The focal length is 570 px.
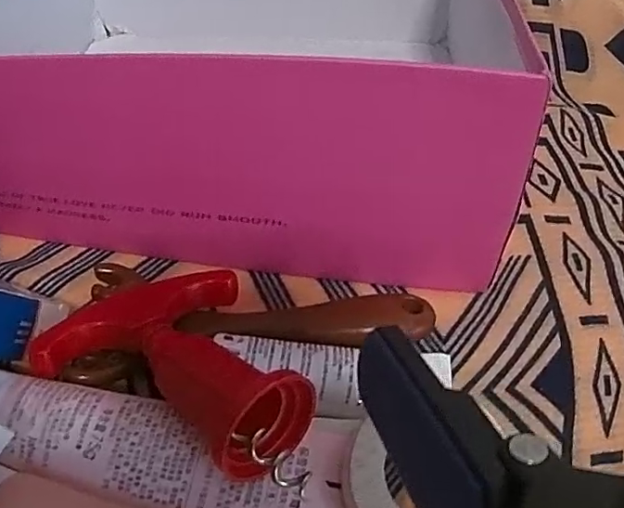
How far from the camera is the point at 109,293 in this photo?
9.04 inches

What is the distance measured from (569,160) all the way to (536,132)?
0.160m

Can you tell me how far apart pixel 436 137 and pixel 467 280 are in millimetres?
75

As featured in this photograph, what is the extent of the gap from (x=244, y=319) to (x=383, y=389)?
0.121 m

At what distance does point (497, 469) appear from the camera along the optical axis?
0.261ft

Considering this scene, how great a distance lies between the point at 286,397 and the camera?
0.162m

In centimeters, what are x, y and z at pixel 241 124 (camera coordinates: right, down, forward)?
(-2.5, -4.6, 20.1)

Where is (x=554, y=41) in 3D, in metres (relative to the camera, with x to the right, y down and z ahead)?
(0.194, -0.148, 0.387)

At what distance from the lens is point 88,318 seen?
19.4 centimetres

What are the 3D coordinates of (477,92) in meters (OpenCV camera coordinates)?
(0.057, -0.051, 0.180)

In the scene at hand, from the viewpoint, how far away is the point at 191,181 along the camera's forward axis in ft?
0.734

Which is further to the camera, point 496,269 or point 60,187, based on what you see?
point 496,269

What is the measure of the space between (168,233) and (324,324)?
0.271ft

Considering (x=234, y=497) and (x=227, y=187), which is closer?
(x=234, y=497)

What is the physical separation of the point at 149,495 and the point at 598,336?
19.1 centimetres

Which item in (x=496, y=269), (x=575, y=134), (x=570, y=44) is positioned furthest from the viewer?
(x=570, y=44)

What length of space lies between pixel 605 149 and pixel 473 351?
19.3 cm

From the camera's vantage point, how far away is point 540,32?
0.386 m

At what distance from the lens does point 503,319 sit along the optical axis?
23.9cm

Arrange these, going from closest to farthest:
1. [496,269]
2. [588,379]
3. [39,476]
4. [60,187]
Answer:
[39,476] → [588,379] → [60,187] → [496,269]

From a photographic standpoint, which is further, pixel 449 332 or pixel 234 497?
pixel 449 332

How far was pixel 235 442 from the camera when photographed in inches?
6.19

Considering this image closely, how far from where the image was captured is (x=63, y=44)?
0.377 meters
